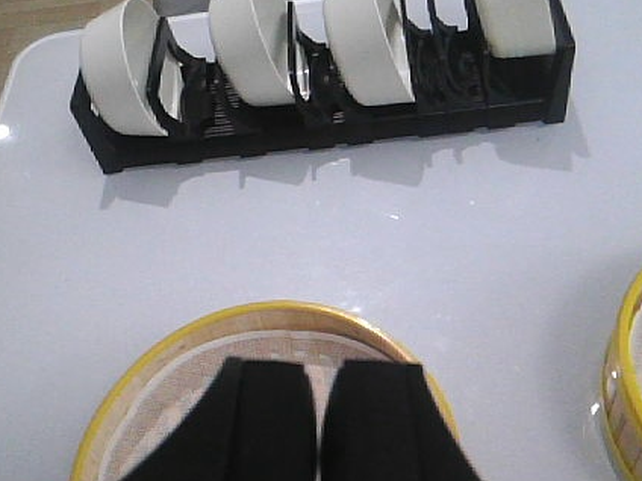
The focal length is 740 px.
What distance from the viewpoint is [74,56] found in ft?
2.538

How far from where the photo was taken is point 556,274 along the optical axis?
53.4cm

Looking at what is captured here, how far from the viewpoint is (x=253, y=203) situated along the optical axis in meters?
0.618

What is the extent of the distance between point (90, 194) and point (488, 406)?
1.256ft

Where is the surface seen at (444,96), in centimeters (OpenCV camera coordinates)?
(10.4, -12.2, 62.6)

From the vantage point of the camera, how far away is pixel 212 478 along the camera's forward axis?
0.081 meters

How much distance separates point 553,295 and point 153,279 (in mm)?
301

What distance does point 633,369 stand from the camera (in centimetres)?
44.1

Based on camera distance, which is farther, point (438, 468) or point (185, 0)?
point (185, 0)

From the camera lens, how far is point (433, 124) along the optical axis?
0.627 meters

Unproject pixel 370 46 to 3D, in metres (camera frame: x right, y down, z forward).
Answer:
(0.037, -0.147, 0.564)

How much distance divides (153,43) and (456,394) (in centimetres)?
39.3

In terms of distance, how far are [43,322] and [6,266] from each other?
7.2cm

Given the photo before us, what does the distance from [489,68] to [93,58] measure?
0.326 metres

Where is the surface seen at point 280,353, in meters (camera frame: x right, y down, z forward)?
(-0.027, 0.075, 0.492)

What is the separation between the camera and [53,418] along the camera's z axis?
1.699 feet

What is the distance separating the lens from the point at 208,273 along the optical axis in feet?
1.902

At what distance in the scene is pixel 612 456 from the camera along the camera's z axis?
0.441 m

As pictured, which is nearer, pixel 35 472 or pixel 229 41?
pixel 35 472

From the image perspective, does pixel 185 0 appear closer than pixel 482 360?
No

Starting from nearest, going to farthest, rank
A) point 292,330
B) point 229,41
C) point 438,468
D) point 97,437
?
1. point 438,468
2. point 97,437
3. point 292,330
4. point 229,41

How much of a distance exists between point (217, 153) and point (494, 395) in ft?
1.046

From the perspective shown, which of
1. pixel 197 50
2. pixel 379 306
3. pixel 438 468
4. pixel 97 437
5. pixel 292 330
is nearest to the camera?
pixel 438 468
